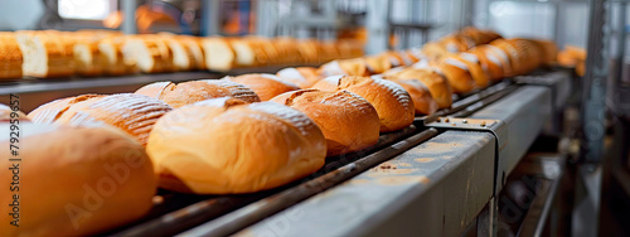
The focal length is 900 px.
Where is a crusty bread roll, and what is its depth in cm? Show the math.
Pixel: (234, 146)
Opposite edges: (146, 150), (325, 143)
Apparent span = sqrt((325 - 146)**2 + (150 - 143)**2) = 179 px
Real span ~ 20.0 cm
Distance from the camera = focal length * real span / apparent span = 900 * 20.0 / 179 = 100.6 cm
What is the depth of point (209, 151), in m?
0.989
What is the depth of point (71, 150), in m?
0.868
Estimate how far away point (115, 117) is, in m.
1.033
